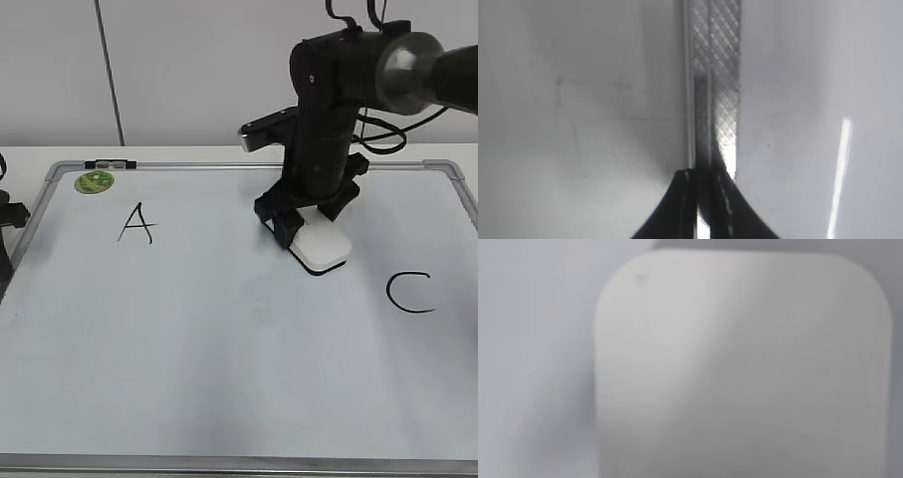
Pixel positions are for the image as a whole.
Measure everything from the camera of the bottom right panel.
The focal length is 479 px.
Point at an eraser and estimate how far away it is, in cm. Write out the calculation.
Location: (742, 438)
Edge pixels: (599, 466), (884, 466)
Apparent size = 884 − 599 = 285 px
Physical size ≈ 6.3 cm
Distance = focal length × physical size ÷ apparent size = 479 × 6.3 ÷ 285 = 10.6 cm
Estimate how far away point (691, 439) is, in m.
0.104
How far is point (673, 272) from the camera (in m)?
0.099
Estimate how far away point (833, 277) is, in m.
0.100
